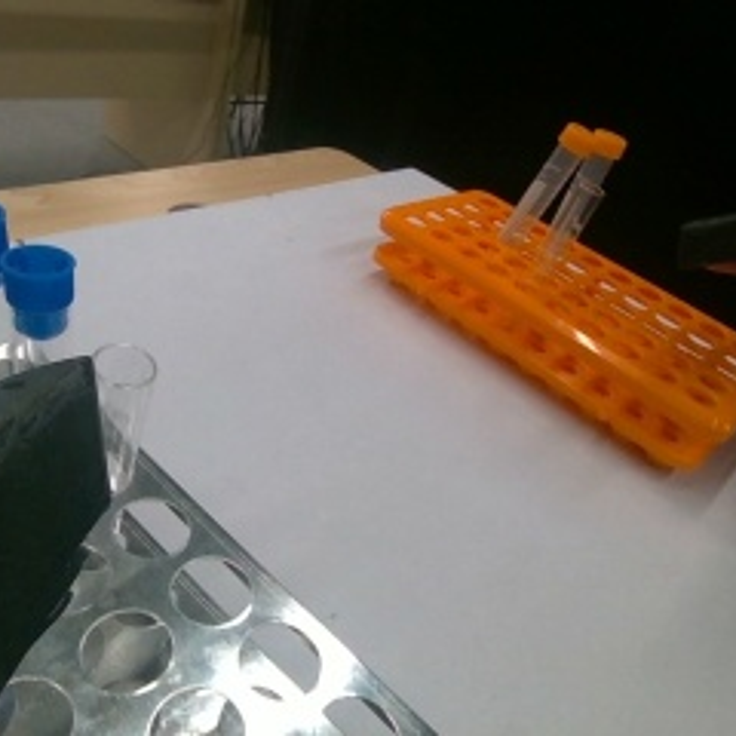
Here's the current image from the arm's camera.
For the blue cap located at (x=38, y=268) to get to the orange rack located at (x=657, y=372), it must be dragged across the image to the right.
toward the blue cap located at (x=38, y=268), the camera-relative depth direction for the orange rack located at (x=657, y=372): closer
